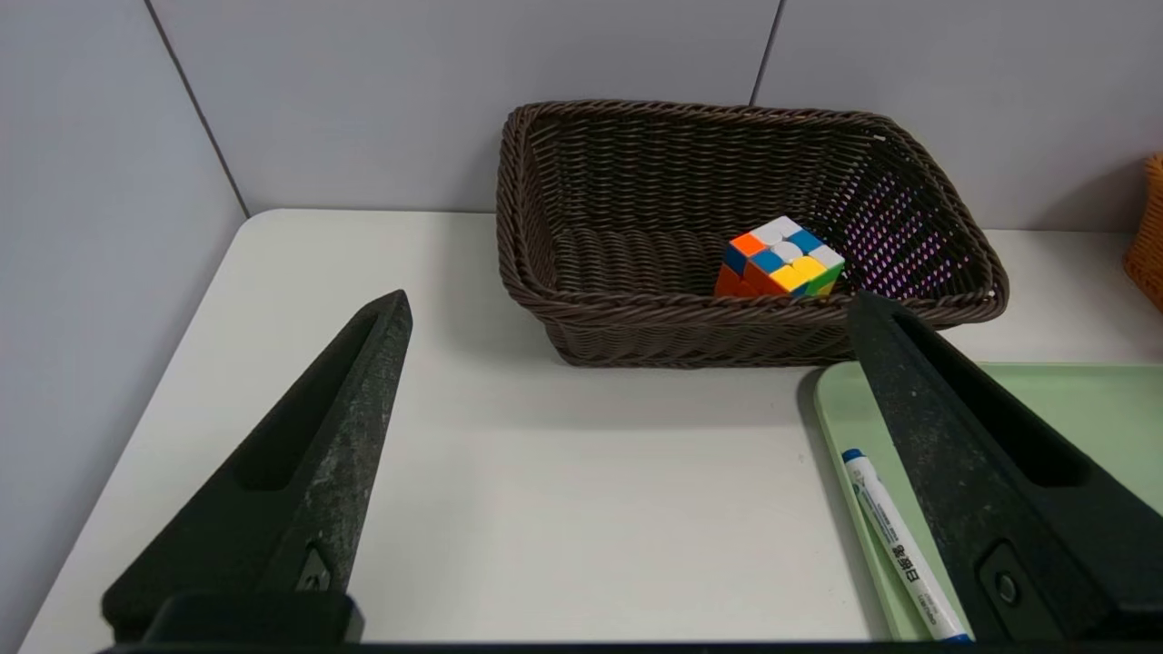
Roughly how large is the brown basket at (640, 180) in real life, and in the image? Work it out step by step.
Actual size ≈ 29.7 cm
Edge pixels: (497, 233), (982, 233)
Apparent size = 982 − 497 = 485 px
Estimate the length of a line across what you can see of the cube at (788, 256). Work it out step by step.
Actual size ≈ 7.7 cm
Edge pixels: (723, 256), (841, 256)
Apparent size = 841 − 723 = 118 px
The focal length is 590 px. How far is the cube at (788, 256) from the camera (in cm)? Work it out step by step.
Distance = focal length × actual size ÷ apparent size = 590 × 7.7 ÷ 118 = 38.5 cm
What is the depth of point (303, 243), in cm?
46.6
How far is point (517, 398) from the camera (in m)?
0.383
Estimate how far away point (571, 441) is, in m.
0.364
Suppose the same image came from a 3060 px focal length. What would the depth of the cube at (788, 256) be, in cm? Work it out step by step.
Distance = focal length × actual size ÷ apparent size = 3060 × 7.7 ÷ 118 = 199.7 cm
